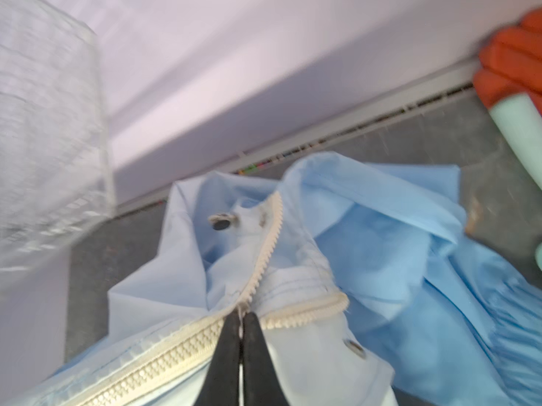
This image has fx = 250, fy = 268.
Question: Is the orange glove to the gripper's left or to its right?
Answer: Right.

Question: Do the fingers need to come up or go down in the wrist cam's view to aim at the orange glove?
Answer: Up.

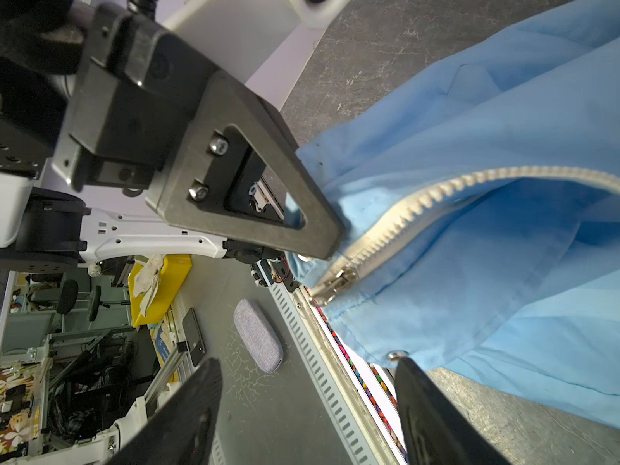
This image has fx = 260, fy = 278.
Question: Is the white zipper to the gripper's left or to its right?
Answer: Right.

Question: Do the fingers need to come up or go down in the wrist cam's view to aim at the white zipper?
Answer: Up.

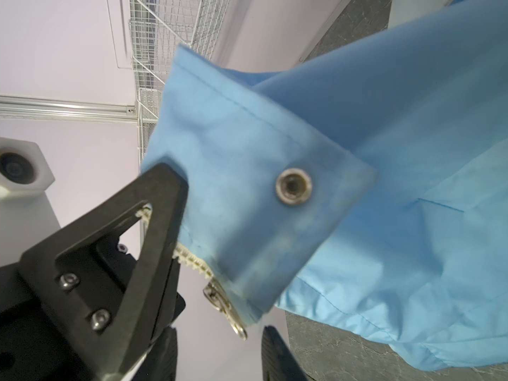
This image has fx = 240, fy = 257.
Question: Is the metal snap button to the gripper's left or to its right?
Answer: Right.

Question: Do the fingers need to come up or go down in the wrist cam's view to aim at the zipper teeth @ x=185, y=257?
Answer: Up.

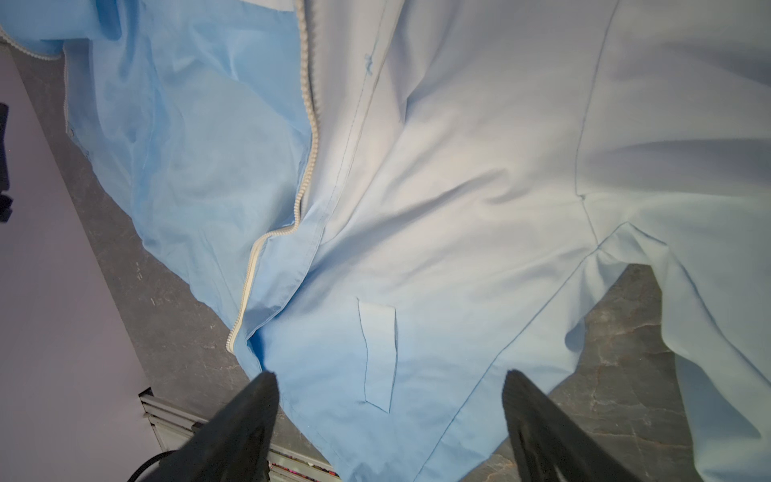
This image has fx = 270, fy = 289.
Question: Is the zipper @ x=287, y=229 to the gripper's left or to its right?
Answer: Left.

